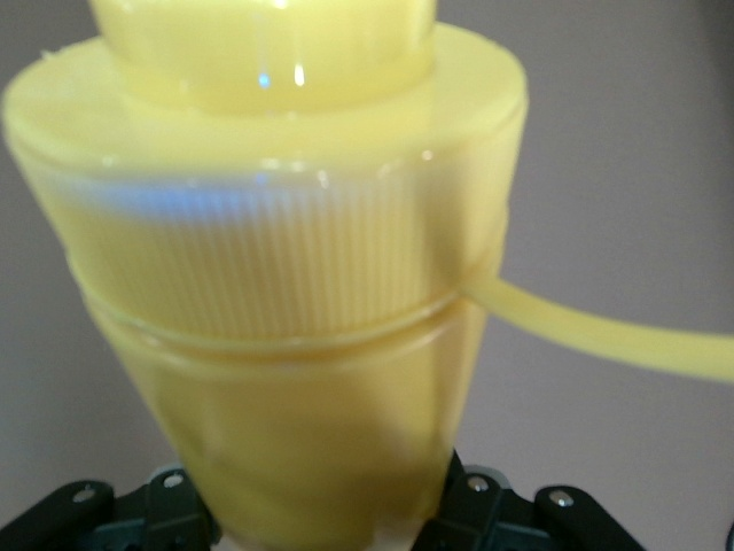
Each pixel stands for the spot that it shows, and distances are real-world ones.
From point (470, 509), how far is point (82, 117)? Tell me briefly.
It's about 144 mm.
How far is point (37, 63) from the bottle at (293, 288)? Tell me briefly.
Somewhere around 424 mm.
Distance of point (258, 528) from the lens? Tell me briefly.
The camera is 77 mm from point (258, 528).
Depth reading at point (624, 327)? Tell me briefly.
I'd estimate 391 mm.
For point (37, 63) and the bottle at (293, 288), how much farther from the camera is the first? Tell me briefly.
That's about 282 mm.
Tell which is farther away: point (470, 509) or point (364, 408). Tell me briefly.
point (470, 509)
